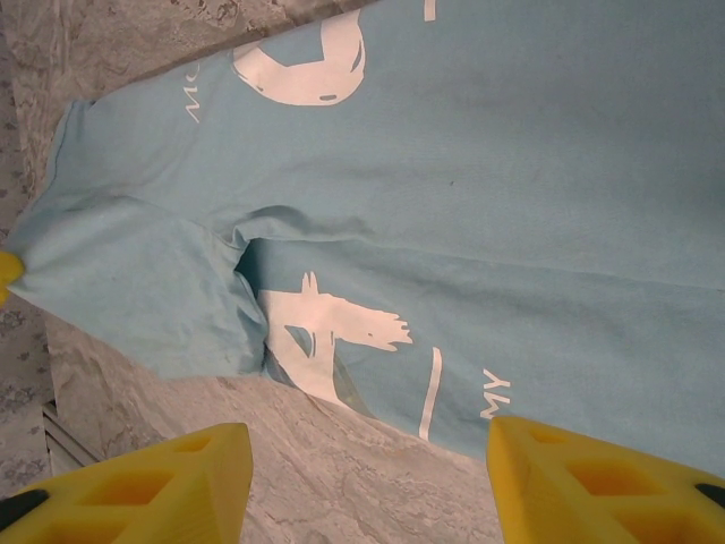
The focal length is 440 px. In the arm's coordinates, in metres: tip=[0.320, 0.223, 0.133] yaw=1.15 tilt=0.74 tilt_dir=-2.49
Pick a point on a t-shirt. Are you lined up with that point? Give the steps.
T-shirt: at (510, 170)
Going straight down, the gripper lands at: (544, 329)
Gap right in the picture ≈ -0.014 m
Gap up in the picture ≈ 0.066 m
Picture right, in the arm's axes = (cos(yaw), sin(yaw)) = (cos(1.15), sin(1.15)) = (0.408, 0.913)
Picture up, in the arm's axes = (-sin(yaw), cos(yaw)) = (-0.913, 0.408)
Move = gap right × picture right + gap up × picture up = -0.014 × (0.408, 0.913) + 0.066 × (-0.913, 0.408) = (-0.066, 0.014) m
Target = tip + move = (0.320, 0.223) + (-0.066, 0.014) = (0.254, 0.237) m
Distance to move = √((-0.066)² + 0.014²) = 0.067 m
Lined up (within 0.02 m)? 0.067 ≥ 0.02, so no
